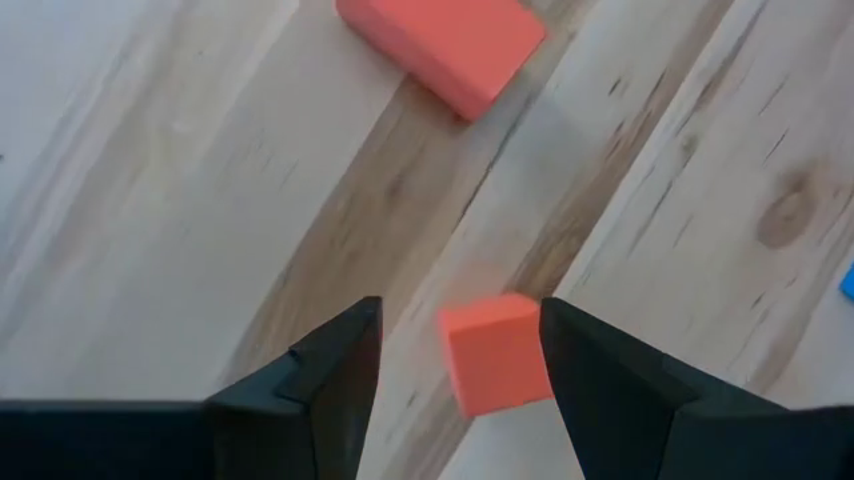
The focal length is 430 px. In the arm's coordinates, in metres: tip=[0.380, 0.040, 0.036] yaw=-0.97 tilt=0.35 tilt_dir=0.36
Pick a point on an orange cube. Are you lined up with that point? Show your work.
Orange cube: at (490, 328)
Spot straight below the gripper: (446, 295)
Error right in the image ≈ 0.010 m
Error up in the image ≈ -0.007 m
Image right, in the arm's axes = (cos(yaw), sin(yaw)) = (cos(-0.97), sin(-0.97)) = (0.565, -0.825)
Image up, in the arm's axes = (-sin(yaw), cos(yaw)) = (0.825, 0.565)
Move = error right * image right + error up * image up = 0.010 * (0.565, -0.825) + (-0.007) * (0.825, 0.565) = (0.000, -0.012) m
Target = tip + move = (0.380, 0.040) + (0.000, -0.012) = (0.380, 0.028) m
Distance to move = sqrt(0.000^2 + (-0.012)^2) = 0.012 m
Lined up (within 0.02 m)? 0.012 < 0.02, so yes
